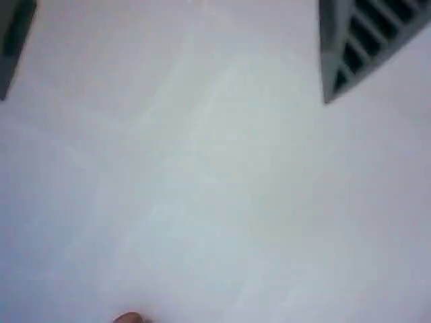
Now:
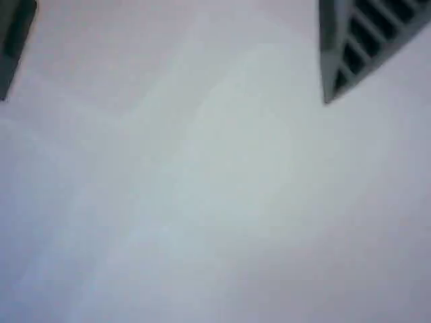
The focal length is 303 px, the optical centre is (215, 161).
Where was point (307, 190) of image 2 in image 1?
[303, 193]
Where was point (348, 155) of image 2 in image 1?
[335, 162]
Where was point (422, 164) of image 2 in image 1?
[400, 165]
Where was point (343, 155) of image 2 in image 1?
[330, 161]
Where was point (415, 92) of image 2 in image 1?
[382, 108]
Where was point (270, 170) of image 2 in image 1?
[270, 178]
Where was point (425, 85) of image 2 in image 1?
[390, 102]
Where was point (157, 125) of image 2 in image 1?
[177, 147]
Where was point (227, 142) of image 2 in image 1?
[233, 157]
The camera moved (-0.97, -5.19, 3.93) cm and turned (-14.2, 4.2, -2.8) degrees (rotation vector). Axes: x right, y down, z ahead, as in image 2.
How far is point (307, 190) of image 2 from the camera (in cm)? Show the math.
In image 1: (303, 193)
Lens distortion: small
Without the rotation = (303, 193) rotated by (14.2, -4.2, 2.8) degrees = (280, 121)
Shift in y = 121 - 190 = -69 px
Pixels from centre = 121 - 161 = -40 px
Depth = (focal length × move down - pixels from centre × move ahead) / shift = (303 × (-5.19) - (-40) × 3.93) / (-69) = (-1572.57 - (-157.2)) / (-69) = -1415.37 / (-69) = 20.5 cm
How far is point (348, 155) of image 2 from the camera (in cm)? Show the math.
In image 1: (335, 162)
Lens distortion: small
Without the rotation = (335, 162) rotated by (14.2, -4.2, 2.8) degrees = (314, 92)
Shift in y = 92 - 155 = -63 px
Pixels from centre = 92 - 161 = -69 px
Depth = (focal length × move down - pixels from centre × move ahead) / shift = (303 × (-5.19) - (-69) × 3.93) / (-63) = (-1572.57 - (-271.17)) / (-63) = -1301.4 / (-63) = 20.7 cm
